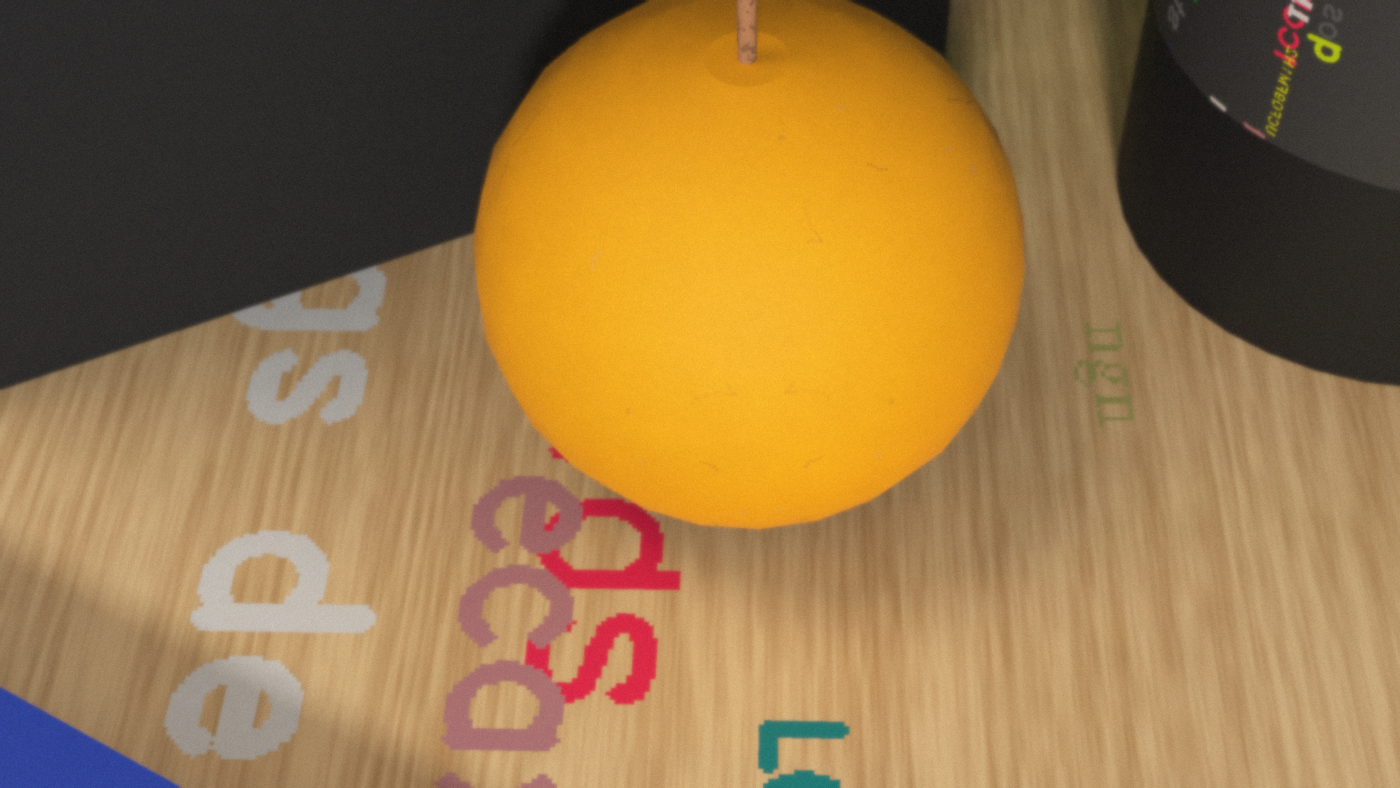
[request] I need to know if the spot at x=1085, y=554 is closer than 5 inches to the camera.
A. No
B. Yes
[reply] A
[request] distance camera the spot at x=930, y=504
A. 3.4 inches
B. 20.6 inches
C. 11.3 inches
D. 6.2 inches
[reply] C
[request] What's the length of the vector from the spot at x=54, y=306 to the spot at x=1136, y=169?
A. 7.0 inches
B. 10.7 inches
[reply] A
[request] What depth would a depth sensor at the camera report for the spot at x=147, y=506?
A. 4.0 inches
B. 6.8 inches
C. 11.4 inches
[reply] C
[request] depth from camera for the spot at x=1370, y=302
A. 11.3 inches
B. 7.8 inches
[reply] A
[request] What's the z-distance of the spot at x=1136, y=169 from the camera?
A. 12.4 inches
B. 6.4 inches
C. 3.3 inches
D. 24.1 inches
[reply] A
[request] Let me know whether the spot at x=54, y=306 is farther from the camera than 22 inches.
A. Yes
B. No
[reply] B
